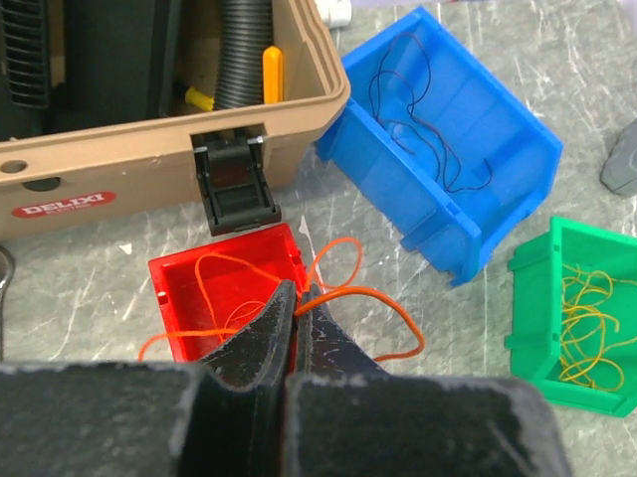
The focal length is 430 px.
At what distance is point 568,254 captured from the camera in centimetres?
47.6

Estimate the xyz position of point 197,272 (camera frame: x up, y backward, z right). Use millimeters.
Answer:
(-31, -383, -107)

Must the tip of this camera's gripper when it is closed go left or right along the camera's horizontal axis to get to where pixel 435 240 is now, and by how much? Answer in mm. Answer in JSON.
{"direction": "right", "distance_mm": 122}

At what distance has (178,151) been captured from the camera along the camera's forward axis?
10.88 inches

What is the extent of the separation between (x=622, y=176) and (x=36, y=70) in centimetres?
62.3

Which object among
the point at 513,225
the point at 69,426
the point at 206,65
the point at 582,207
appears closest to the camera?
the point at 69,426

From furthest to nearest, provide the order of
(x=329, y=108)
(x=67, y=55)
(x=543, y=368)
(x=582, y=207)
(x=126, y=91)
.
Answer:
1. (x=582, y=207)
2. (x=543, y=368)
3. (x=126, y=91)
4. (x=67, y=55)
5. (x=329, y=108)

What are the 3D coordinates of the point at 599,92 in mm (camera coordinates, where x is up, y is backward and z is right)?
(210, -611, 405)

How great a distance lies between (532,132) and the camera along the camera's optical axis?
42.5 cm

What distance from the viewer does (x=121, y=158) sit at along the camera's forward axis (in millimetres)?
267

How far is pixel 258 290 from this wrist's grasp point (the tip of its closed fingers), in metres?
0.29

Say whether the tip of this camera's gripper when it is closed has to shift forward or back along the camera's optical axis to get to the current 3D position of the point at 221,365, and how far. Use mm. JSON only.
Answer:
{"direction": "back", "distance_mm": 71}

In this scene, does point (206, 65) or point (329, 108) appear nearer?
point (329, 108)

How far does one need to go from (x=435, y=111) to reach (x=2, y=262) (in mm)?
472

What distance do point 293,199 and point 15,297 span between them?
27.8cm

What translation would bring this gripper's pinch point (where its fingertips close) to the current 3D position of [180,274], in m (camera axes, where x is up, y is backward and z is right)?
(-0.014, -0.227, -0.115)

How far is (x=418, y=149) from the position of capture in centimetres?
51.6

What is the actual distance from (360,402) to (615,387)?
0.52m

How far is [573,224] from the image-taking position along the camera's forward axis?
43.3cm

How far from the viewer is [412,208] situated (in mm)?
420

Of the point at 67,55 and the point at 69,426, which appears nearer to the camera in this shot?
the point at 69,426

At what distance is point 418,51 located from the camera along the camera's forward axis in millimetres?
463

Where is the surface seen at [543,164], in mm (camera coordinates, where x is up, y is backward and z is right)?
(76, -440, 232)

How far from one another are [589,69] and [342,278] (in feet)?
1.65

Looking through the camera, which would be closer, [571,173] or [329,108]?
[329,108]

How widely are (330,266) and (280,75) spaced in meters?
0.20

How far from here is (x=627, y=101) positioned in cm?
61.7
